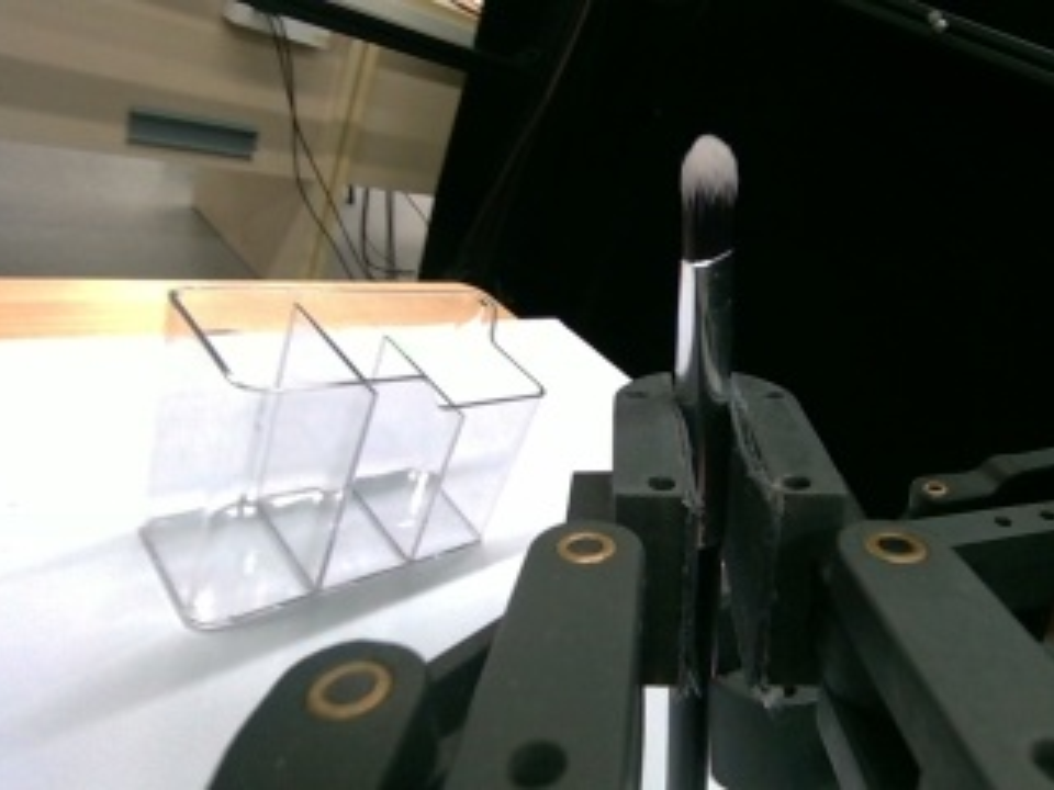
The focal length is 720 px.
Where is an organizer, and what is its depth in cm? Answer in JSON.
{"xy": [350, 399], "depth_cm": 22.4}
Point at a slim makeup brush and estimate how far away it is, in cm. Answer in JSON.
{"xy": [709, 166], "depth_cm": 8.7}
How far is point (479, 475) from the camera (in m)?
0.299
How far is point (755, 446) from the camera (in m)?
0.088
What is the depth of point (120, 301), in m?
0.412
